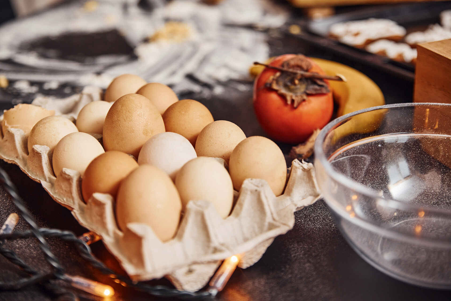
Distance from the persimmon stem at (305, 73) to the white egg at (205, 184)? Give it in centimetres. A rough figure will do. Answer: 17 centimetres
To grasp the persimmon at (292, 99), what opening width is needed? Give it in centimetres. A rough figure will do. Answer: 7 centimetres
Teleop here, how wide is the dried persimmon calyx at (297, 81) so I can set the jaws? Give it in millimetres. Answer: 47 millimetres
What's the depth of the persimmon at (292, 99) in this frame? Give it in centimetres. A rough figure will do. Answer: 43 centimetres
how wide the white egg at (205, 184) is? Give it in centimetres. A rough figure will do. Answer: 4 centimetres
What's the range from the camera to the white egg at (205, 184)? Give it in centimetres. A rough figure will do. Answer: 31 centimetres
